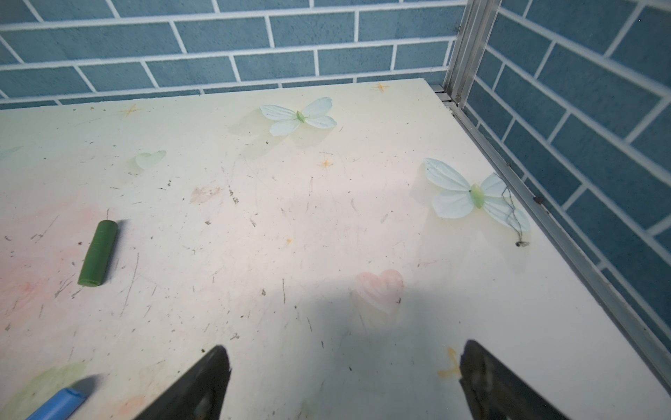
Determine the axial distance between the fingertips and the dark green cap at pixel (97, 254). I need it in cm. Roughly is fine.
Roughly 10cm.

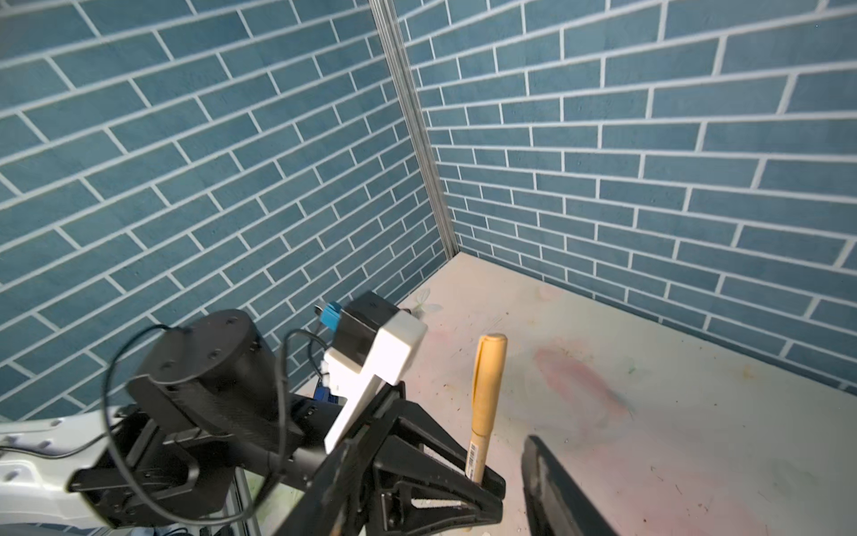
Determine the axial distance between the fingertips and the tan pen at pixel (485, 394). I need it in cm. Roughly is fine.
Roughly 6cm.

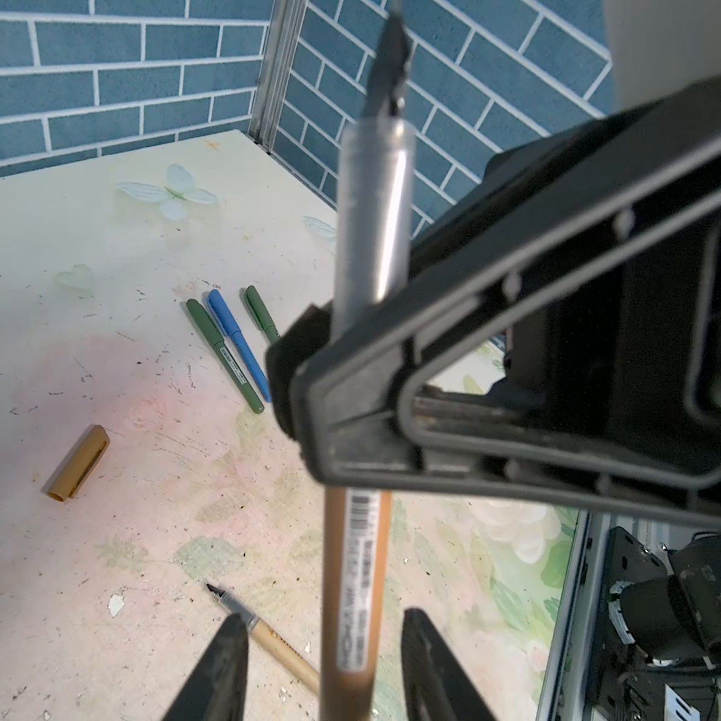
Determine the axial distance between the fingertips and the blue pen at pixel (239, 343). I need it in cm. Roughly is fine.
Roughly 33cm.

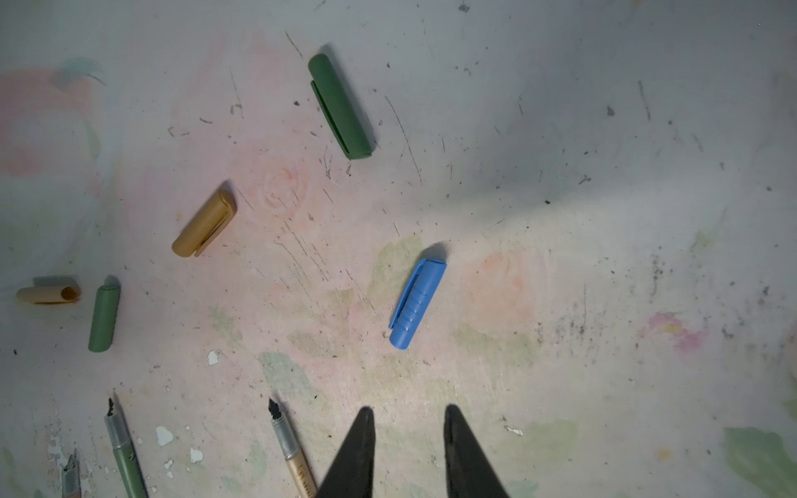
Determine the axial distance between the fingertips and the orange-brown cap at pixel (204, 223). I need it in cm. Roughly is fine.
Roughly 12cm.

